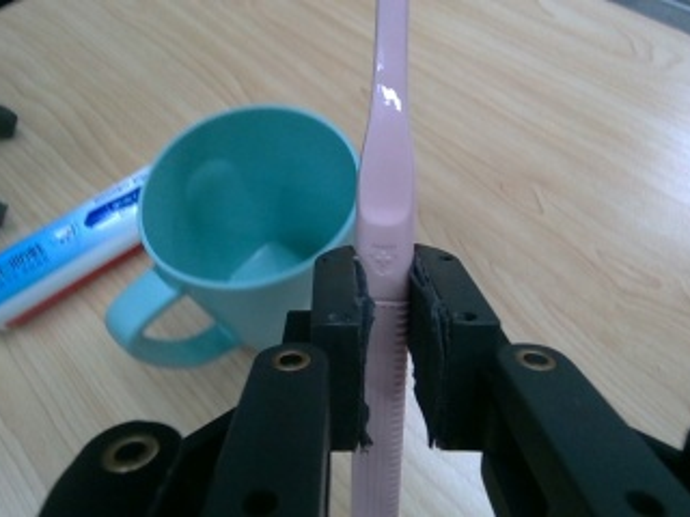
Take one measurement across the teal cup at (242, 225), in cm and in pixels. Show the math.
True span ≈ 12.3 cm
Opposite edges: (204, 362), (277, 105)
Span in pixels = √((277 - 204)² + (362 - 105)²) = 267 px
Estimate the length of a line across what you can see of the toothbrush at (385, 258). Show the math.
True span ≈ 1.0 cm
Opposite edges: (358, 258), (409, 258)
Span in pixels = 409 - 358 = 51 px
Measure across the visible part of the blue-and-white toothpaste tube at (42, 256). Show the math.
True span ≈ 3.6 cm
Opposite edges: (30, 236), (64, 293)
Span in pixels = √((64 - 30)² + (293 - 236)²) = 66 px
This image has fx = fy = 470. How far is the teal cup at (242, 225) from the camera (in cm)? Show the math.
Distance = focal length × true span / span in pixels = 470 × 12.3 / 267 = 21.7 cm
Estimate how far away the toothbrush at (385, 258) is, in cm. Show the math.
Distance = focal length × true span / span in pixels = 470 × 1.0 / 51 = 9.2 cm
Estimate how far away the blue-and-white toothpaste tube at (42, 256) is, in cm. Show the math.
Distance = focal length × true span / span in pixels = 470 × 3.6 / 66 = 25.6 cm
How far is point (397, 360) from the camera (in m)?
0.097
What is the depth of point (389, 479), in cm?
10.5
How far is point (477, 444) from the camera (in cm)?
7.9
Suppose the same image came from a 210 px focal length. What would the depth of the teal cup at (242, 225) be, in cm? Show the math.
Distance = focal length × true span / span in pixels = 210 × 12.3 / 267 = 9.7 cm
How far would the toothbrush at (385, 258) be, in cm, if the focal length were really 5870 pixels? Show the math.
Distance = focal length × true span / span in pixels = 5870 × 1.0 / 51 = 115.1 cm
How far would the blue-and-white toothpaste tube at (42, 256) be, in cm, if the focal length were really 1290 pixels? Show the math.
Distance = focal length × true span / span in pixels = 1290 × 3.6 / 66 = 70.4 cm
